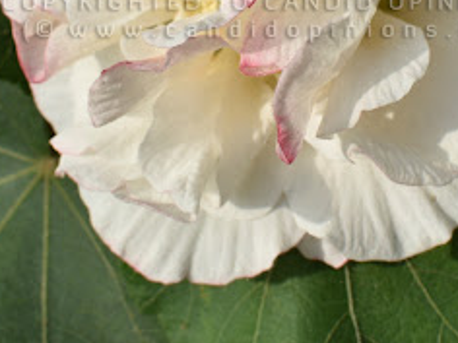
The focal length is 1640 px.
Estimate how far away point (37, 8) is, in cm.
27.5
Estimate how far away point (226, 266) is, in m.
0.284
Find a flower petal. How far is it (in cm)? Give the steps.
Location: (191, 241)
Edges: (94, 229), (290, 249)
Apparent size = sqrt((290 - 94)^2 + (249 - 229)^2) = 197 px
Physical size ≈ 3.4 cm
Depth = focal length * physical size / apparent size = 1640 * 3.4 / 197 = 28.3 cm
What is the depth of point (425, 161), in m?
0.271
